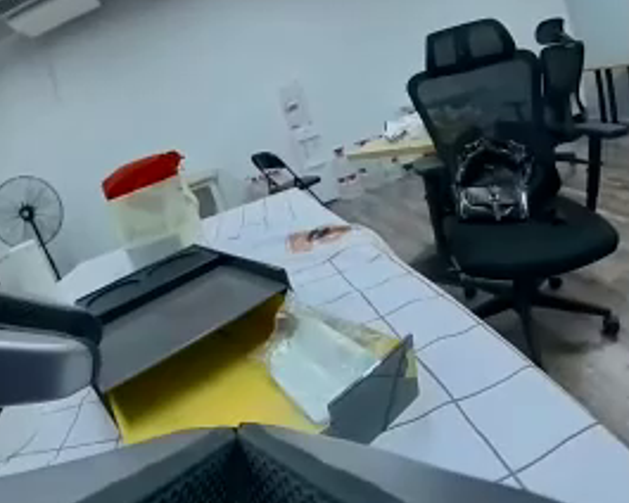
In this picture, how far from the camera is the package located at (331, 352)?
29.0 centimeters.
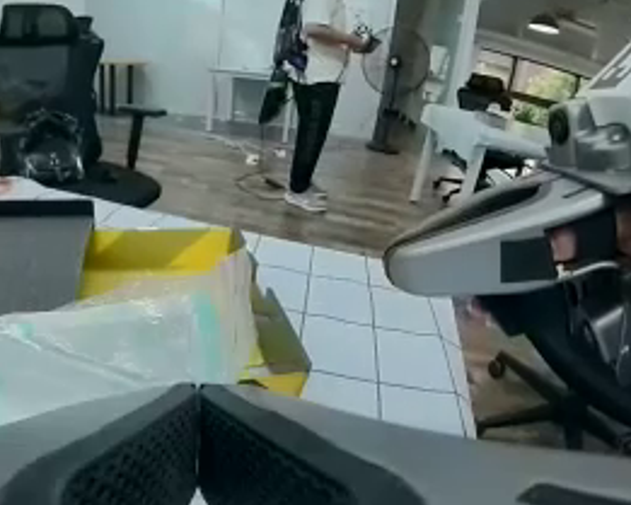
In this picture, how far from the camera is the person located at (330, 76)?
213.1 centimeters.
